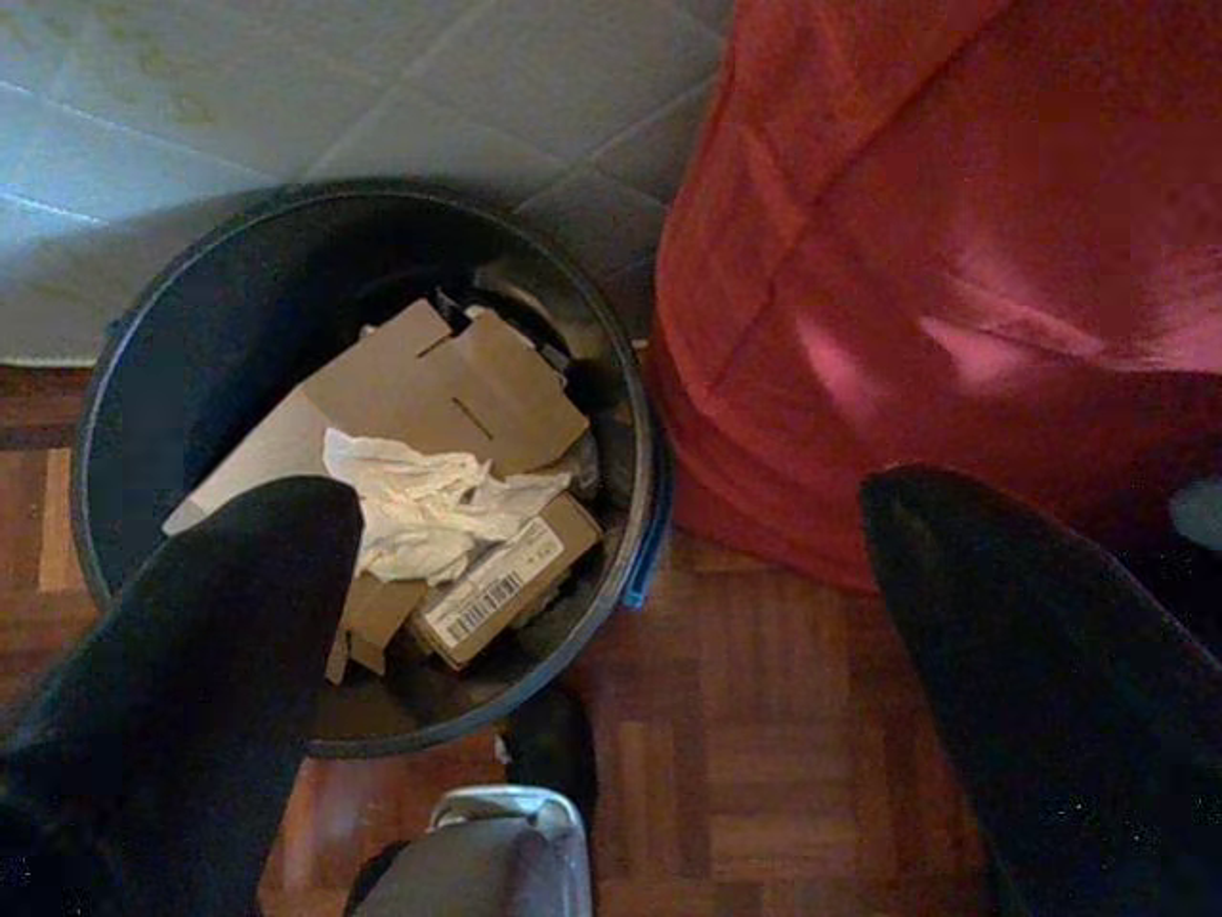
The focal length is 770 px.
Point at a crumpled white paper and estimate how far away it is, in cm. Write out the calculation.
Pixel: (430, 503)
Edge pixels: (425, 579), (448, 453)
Size in pixels = √((448 − 425)² + (579 − 453)²) = 128 px
Actual size ≈ 8.0 cm
Distance = focal length × actual size ÷ size in pixels = 770 × 8.0 ÷ 128 = 48.1 cm
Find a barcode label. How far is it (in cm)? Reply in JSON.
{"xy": [495, 591], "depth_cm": 46.4}
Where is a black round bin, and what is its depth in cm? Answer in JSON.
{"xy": [361, 459], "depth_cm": 48.8}
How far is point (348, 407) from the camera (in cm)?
48.5
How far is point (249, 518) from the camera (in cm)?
8.2
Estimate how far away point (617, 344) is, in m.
0.374
